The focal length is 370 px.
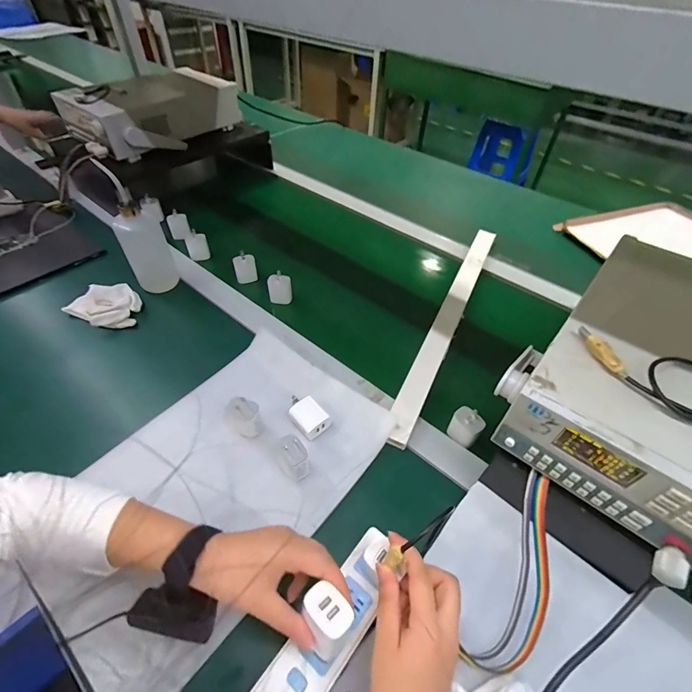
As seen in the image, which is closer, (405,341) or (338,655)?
(338,655)

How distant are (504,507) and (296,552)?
24.6cm

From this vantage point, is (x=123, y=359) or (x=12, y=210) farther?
(x=12, y=210)

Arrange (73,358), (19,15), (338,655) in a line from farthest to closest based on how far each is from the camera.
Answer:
(19,15), (73,358), (338,655)

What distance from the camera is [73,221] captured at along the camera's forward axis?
813 millimetres

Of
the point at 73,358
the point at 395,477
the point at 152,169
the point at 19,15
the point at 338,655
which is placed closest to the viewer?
the point at 338,655

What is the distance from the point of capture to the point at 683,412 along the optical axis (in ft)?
1.024

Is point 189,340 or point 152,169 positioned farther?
point 152,169

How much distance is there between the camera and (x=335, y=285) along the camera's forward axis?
713 mm

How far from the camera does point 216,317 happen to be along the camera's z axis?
25.71 inches

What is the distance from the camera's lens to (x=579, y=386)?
33.6 centimetres

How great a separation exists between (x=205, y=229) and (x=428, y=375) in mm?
675

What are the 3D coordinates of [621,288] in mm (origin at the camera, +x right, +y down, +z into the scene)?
(293, -61, 395)

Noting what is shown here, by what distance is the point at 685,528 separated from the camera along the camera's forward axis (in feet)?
0.964

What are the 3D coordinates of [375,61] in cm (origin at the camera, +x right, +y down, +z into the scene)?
(17.4, -165.4, 215.9)

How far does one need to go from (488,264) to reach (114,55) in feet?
8.131

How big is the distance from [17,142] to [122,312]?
80.0 centimetres

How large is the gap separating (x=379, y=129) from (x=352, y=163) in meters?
1.451

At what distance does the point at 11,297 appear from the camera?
663 millimetres

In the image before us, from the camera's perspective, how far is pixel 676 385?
0.323 meters

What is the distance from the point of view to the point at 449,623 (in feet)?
1.033

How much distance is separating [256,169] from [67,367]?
73.5 cm

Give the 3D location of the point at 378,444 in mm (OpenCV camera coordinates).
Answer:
(44, 133, 499)
